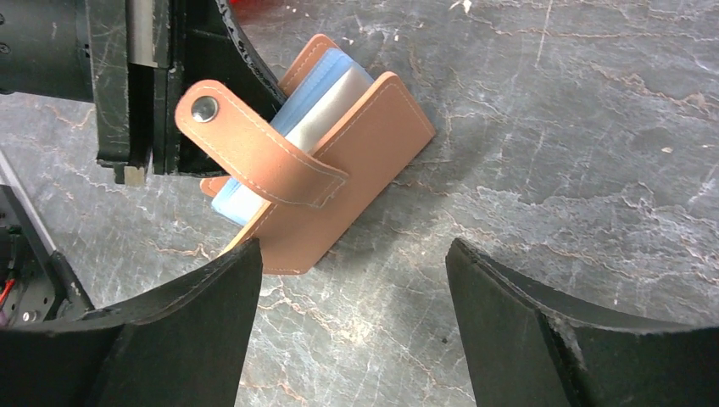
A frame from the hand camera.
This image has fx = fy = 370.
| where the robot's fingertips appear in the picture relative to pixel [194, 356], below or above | above |
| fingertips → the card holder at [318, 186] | 1 inch |
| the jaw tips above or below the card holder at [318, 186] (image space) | below |
